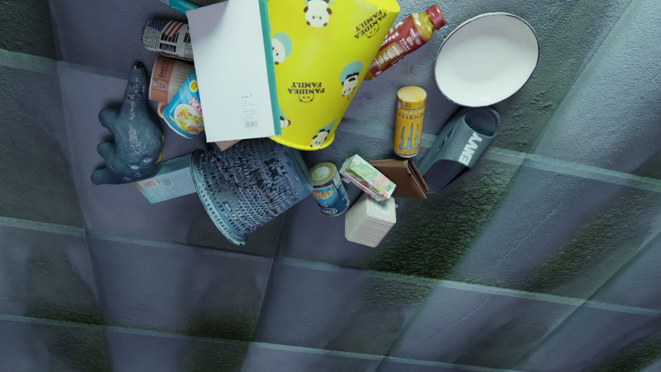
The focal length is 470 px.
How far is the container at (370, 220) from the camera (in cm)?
114.8
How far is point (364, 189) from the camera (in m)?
1.141
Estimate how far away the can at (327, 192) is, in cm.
109.9
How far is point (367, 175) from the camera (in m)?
1.052
